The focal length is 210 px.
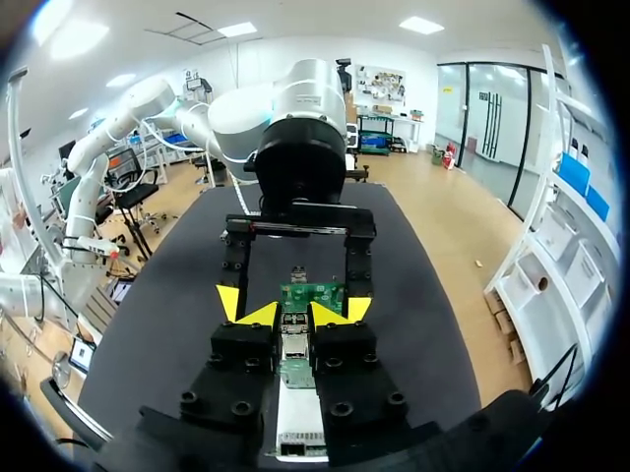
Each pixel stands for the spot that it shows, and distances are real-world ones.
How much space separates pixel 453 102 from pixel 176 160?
6.005 metres

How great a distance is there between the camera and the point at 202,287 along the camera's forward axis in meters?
0.366

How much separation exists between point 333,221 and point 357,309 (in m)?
0.075

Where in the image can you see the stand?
(299, 422)

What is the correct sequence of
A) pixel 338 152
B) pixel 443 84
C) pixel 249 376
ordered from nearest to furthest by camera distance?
pixel 249 376
pixel 338 152
pixel 443 84

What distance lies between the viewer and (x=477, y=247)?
4.529ft

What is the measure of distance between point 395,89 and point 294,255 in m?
4.105

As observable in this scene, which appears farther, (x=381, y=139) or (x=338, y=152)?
(x=381, y=139)

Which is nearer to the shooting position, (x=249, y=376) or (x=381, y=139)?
(x=249, y=376)

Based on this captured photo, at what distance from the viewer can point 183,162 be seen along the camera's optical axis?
3.956 metres

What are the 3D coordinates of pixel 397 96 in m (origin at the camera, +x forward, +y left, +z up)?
(3.065, -1.806, 2.528)

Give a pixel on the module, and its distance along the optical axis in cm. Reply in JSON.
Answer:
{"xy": [295, 345], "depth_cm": 12.1}

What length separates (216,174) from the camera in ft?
7.493

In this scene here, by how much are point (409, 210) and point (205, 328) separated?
206.3 cm

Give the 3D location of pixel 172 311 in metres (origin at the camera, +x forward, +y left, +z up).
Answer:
(0.315, 0.245, -0.155)

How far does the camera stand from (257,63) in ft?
9.048

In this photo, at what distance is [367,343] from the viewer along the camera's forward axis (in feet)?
0.237

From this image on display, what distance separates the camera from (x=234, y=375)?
0.061 m

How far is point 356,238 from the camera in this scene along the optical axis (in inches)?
6.73
